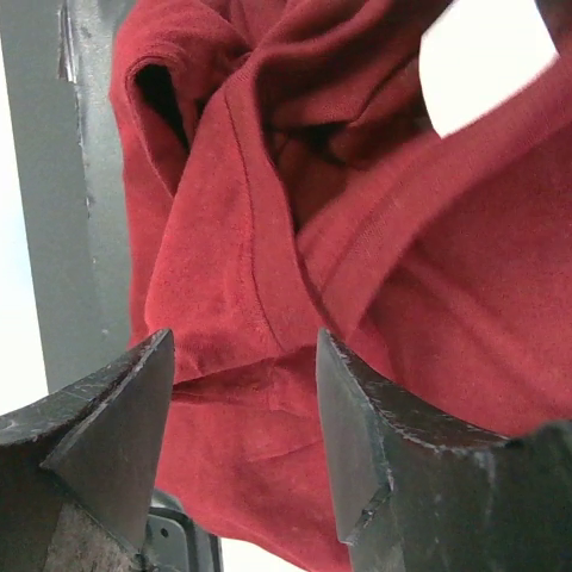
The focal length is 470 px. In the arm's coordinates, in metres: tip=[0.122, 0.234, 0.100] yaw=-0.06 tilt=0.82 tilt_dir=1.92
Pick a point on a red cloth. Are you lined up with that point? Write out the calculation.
Red cloth: pixel (486, 333)
Going straight down, the gripper lands at: (264, 329)
Error right in the picture ~ 0.074 m
Error up in the picture ~ -0.010 m
Picture right, in the arm's axes = (cos(yaw), sin(yaw)) = (cos(-0.06), sin(-0.06)) = (0.998, -0.060)
Picture up, in the arm's axes = (-sin(yaw), cos(yaw)) = (0.060, 0.998)
Move = error right * picture right + error up * picture up = 0.074 * (0.998, -0.060) + (-0.010) * (0.060, 0.998) = (0.073, -0.014) m
New position = tip + move = (0.122, 0.234) + (0.073, -0.014) = (0.195, 0.220) m
Distance to move = sqrt(0.073**2 + (-0.014)**2) = 0.074 m
Lined up (within 0.02 m)? 0.074 >= 0.02, so no
